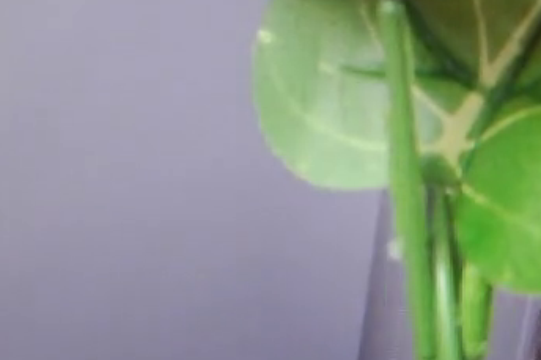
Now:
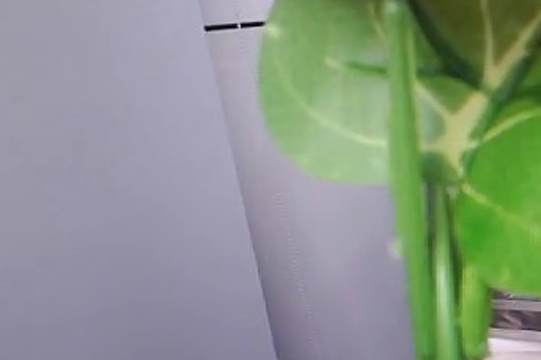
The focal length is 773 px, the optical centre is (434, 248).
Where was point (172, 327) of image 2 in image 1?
[282, 270]
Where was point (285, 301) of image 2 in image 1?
[384, 273]
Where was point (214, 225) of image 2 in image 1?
[345, 195]
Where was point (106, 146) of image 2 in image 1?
hidden
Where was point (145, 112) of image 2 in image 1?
hidden
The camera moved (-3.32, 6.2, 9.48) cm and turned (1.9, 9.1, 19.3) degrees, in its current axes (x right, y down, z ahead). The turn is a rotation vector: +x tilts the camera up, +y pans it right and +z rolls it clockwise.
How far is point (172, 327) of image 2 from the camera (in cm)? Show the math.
Match in image 1: (282, 270)
Lens distortion: small
Corrected for the turn = (282, 270) rotated by (-1.9, -9.1, -19.3) degrees = (172, 369)
Shift in y = 369 - 327 = 42 px
Pixels from centre = 369 - 248 = 121 px
Depth = (focal length × move down - pixels from centre × move ahead) / shift = (773 × 6.2 - 121 × 9.48) / 42 = (4792.6 - 1147.08) / 42 = 3645.52 / 42 = 86.8 cm
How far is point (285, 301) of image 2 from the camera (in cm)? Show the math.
Match in image 1: (384, 273)
Lens distortion: small
Corrected for the turn = (384, 273) rotated by (-1.9, -9.1, -19.3) degrees = (276, 335)
Shift in y = 335 - 301 = 34 px
Pixels from centre = 335 - 248 = 87 px
Depth = (focal length × move down - pixels from centre × move ahead) / shift = (773 × 6.2 - 87 × 9.48) / 34 = (4792.6 - 824.76) / 34 = 3967.84 / 34 = 116.7 cm
